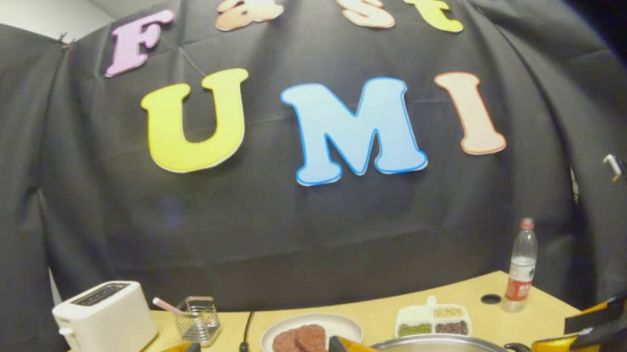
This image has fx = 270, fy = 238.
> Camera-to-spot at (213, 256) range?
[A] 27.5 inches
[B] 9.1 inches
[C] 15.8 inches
A
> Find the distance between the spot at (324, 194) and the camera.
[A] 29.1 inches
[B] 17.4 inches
A
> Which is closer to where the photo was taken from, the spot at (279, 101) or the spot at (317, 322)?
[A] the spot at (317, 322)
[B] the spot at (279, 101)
A
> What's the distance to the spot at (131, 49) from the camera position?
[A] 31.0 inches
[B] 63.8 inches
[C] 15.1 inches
A
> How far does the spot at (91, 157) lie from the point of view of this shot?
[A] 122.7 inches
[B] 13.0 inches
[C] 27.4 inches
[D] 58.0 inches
C
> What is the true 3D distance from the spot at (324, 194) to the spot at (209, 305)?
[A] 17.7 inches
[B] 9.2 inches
A
